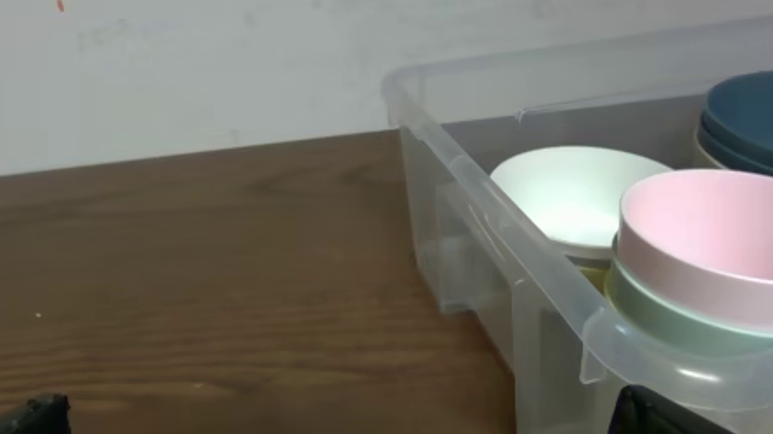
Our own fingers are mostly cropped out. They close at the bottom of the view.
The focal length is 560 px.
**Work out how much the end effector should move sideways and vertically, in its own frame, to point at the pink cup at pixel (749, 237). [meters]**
0.156 m right / 0.024 m down

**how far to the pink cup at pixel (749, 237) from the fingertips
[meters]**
0.194 m

